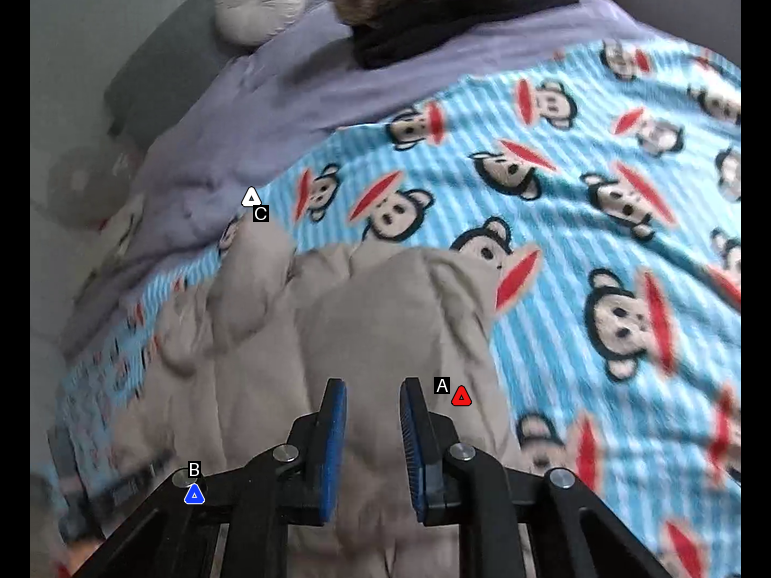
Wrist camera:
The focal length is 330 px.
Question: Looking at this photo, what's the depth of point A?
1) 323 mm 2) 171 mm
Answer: 2

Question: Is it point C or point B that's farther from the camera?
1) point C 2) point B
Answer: 1

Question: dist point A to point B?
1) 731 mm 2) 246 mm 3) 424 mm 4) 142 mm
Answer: 4

